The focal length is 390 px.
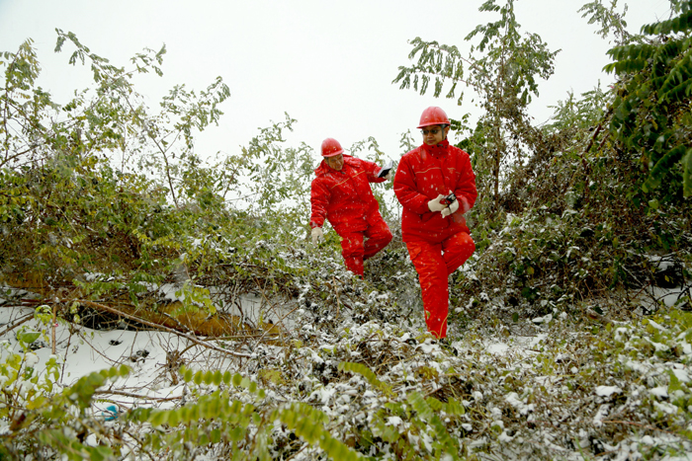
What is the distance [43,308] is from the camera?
254 centimetres

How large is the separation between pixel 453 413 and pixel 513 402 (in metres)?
0.47

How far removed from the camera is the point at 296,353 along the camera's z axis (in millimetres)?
2479

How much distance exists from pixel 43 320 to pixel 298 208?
4.26m

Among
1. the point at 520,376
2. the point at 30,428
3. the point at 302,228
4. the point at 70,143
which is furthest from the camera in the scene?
the point at 302,228

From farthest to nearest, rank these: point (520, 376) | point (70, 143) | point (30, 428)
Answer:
point (70, 143) → point (520, 376) → point (30, 428)

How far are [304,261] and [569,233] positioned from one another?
2.62 metres

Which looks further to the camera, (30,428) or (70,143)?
(70,143)

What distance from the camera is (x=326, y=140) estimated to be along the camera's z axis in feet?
15.9

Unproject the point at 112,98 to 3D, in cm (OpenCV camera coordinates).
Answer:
(-254, -144, 424)

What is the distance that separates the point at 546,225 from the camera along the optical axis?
3977 mm

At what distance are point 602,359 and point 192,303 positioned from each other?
8.57 ft

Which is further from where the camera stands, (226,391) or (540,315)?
(540,315)

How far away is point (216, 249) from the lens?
130 inches

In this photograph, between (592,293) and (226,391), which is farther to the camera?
(592,293)

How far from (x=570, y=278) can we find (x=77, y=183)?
482 cm

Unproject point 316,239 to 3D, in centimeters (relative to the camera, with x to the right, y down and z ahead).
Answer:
(-33, 10, 446)

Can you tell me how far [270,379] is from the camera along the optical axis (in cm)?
225

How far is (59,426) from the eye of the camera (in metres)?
1.30

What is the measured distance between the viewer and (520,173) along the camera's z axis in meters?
5.14

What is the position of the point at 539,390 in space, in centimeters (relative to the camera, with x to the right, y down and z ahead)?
(103, 85, 207)

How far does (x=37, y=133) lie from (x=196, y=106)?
2.15 metres

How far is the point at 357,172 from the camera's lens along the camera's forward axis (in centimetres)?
496
